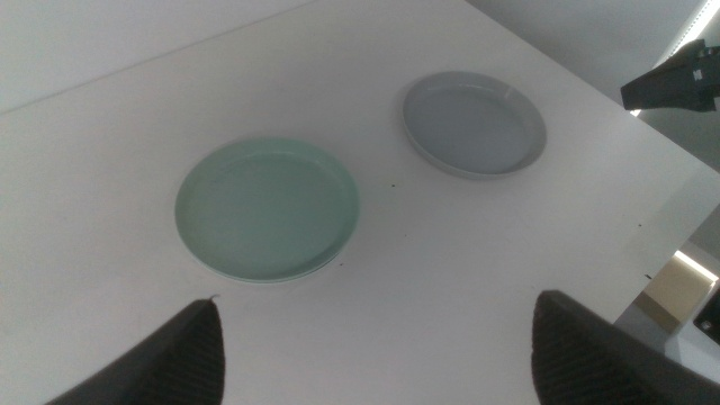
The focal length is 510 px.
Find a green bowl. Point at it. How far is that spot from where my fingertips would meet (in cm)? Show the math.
Where the fingertips would meet: pixel (381, 327), depth ≈ 11.9 cm
Green bowl: pixel (266, 204), depth ≈ 54.3 cm
Forward = object depth − fingertip depth = 54.3 − 11.9 = 42.4 cm
Right of the fingertips ≈ -11.0 cm
Down from the fingertips ≈ -3.0 cm
Distance = √(forward² + right² + down²) = √(42.4² + (-11.0)² + (-3.0)²) = 43.9 cm
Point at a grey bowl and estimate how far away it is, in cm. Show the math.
Pixel: (474, 122)
Edge pixels: (405, 125), (543, 125)
Size in pixels = 543 − 405 = 138 px
Actual size ≈ 17.7 cm
Depth = focal length × actual size ÷ size in pixels = 510 × 17.7 ÷ 138 = 65.4 cm
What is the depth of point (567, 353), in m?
0.100
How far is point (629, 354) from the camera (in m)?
0.086
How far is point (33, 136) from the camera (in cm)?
57.2
